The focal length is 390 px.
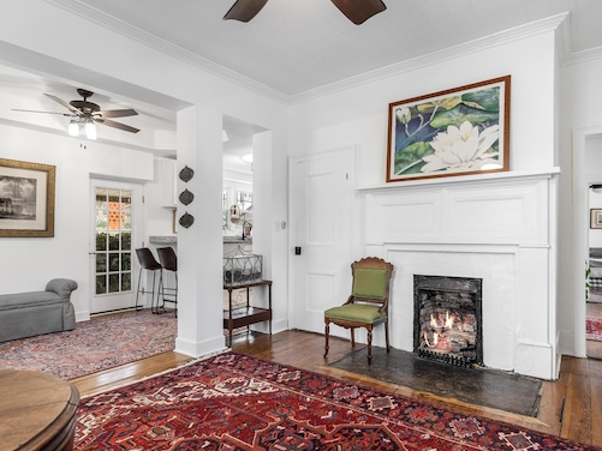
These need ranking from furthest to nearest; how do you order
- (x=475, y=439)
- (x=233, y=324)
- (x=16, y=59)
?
(x=233, y=324)
(x=16, y=59)
(x=475, y=439)

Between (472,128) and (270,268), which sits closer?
(472,128)

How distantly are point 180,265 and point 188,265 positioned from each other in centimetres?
12

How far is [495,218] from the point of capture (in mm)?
3379

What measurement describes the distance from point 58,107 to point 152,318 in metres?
3.06

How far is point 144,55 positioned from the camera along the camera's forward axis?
3.44 m

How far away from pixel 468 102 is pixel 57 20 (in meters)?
3.40

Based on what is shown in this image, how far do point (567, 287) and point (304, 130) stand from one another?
131 inches

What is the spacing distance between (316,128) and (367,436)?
3465 mm

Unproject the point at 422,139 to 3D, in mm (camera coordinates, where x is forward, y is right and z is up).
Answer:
(3795, 1206, 852)

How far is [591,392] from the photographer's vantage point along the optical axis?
2.83m

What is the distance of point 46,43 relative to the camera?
2.81 meters

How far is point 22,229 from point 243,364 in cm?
360

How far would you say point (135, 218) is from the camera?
6490mm

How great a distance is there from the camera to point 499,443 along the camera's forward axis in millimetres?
2169

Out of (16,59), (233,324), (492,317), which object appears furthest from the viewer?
(233,324)

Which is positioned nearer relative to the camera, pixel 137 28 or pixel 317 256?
pixel 137 28

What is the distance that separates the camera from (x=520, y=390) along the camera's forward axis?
2.89 metres

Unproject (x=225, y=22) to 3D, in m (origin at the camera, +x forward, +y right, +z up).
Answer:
(3.21, -0.62, 1.68)

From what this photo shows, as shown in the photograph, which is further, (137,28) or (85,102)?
(85,102)

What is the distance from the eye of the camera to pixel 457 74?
12.0 ft

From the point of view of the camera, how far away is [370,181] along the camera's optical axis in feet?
13.9

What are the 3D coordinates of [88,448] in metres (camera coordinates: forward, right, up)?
(2.20, -1.18, -1.24)
